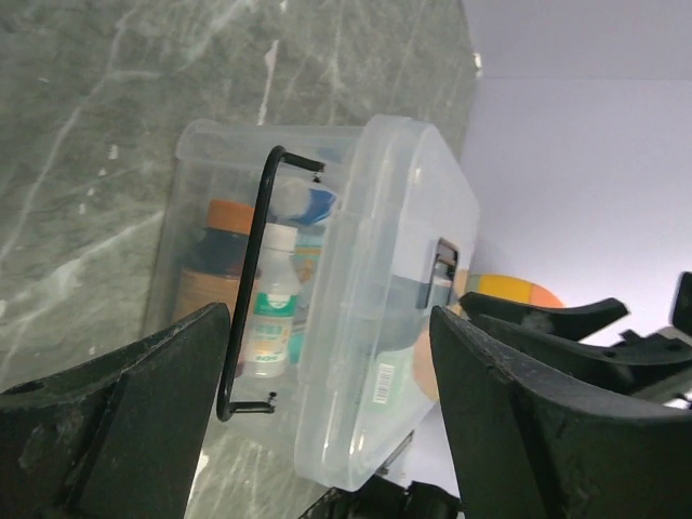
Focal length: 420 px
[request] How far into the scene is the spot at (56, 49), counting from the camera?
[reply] about 17.0 cm
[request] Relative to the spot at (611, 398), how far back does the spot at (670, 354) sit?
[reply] about 16.2 cm
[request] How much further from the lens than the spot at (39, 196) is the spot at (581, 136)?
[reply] about 61.9 cm
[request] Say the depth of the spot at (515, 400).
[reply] about 8.1 cm
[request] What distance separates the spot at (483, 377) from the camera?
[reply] about 9.6 cm
